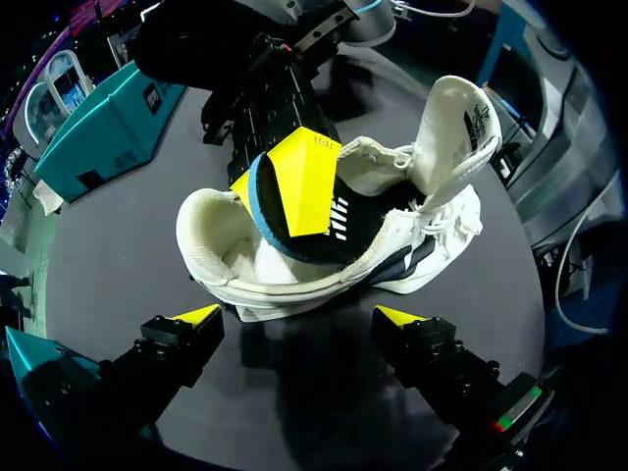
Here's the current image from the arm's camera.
Operator: Pick the farther one: the spot at pixel (367, 97) or the spot at pixel (428, 314).
Robot: the spot at pixel (367, 97)
Operator: How far would I have to move to get from the spot at pixel (360, 165) to the spot at pixel (367, 97) in a straight line? In cm, please.
Robot: 31.2 cm
Operator: From where this photo was taken, how far away is the spot at pixel (465, 268)? In cm, please.
Robot: 19.6 cm
